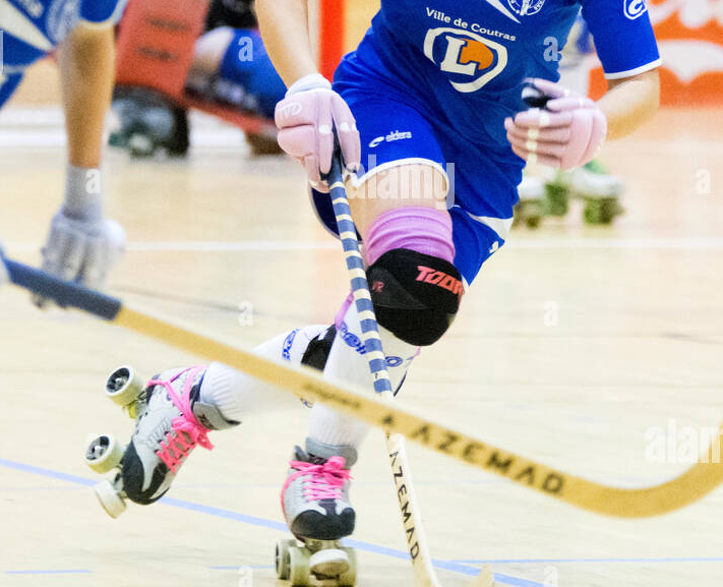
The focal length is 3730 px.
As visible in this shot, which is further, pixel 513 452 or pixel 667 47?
pixel 667 47

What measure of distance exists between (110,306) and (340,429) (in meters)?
1.87

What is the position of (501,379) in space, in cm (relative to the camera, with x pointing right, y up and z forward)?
(37, -23, 983)

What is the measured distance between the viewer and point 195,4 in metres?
19.0

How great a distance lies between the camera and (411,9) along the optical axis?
6.95 metres

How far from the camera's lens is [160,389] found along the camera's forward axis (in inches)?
274

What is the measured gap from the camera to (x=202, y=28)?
1910 centimetres

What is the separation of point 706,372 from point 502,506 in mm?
2626

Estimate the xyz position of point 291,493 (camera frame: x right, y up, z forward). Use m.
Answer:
(-0.12, -0.35, 6.52)

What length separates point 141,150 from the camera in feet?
64.8

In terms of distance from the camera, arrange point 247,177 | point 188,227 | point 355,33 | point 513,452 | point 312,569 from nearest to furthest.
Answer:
point 513,452
point 312,569
point 188,227
point 247,177
point 355,33

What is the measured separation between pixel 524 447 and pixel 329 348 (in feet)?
5.38

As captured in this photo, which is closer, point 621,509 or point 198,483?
point 621,509

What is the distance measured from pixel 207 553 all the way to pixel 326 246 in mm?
7686

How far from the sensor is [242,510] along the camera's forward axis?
7.33m

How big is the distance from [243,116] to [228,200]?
9.10 ft

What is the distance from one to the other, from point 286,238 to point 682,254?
5.25 feet

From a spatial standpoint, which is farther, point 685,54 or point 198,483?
point 685,54

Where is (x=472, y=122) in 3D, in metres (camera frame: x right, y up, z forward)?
(0.21, 0.32, 7.01)

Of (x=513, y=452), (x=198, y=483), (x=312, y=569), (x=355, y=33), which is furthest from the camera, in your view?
(x=355, y=33)

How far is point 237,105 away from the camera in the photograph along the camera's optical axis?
19462 mm

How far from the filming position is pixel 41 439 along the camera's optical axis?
27.1 feet

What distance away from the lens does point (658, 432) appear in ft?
28.5
